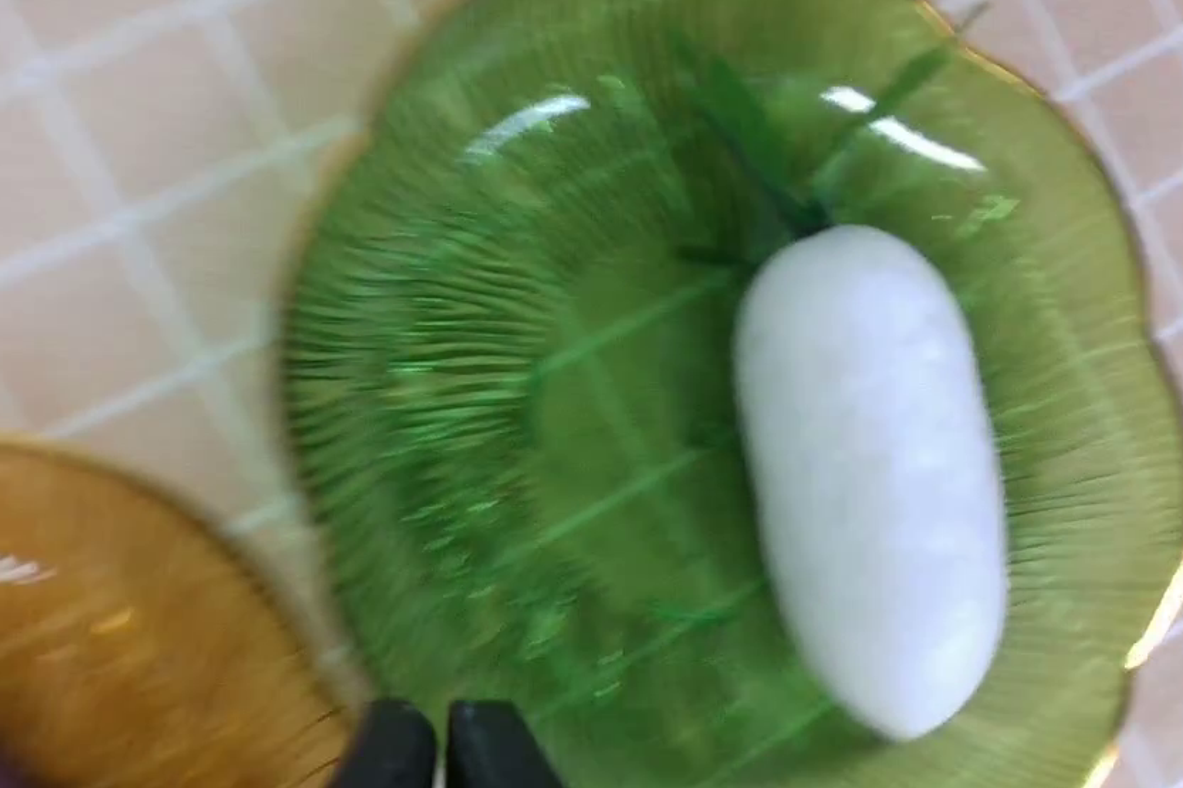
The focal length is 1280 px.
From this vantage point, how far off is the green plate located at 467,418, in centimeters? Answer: 30.2 cm
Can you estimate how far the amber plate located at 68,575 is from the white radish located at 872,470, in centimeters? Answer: 17.4 cm
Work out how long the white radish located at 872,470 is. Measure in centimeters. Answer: 11.8 cm
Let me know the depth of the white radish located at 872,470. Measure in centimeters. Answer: 28.3 cm
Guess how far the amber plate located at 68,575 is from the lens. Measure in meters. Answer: 0.264 m
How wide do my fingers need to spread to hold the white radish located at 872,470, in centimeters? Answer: 5.9 cm
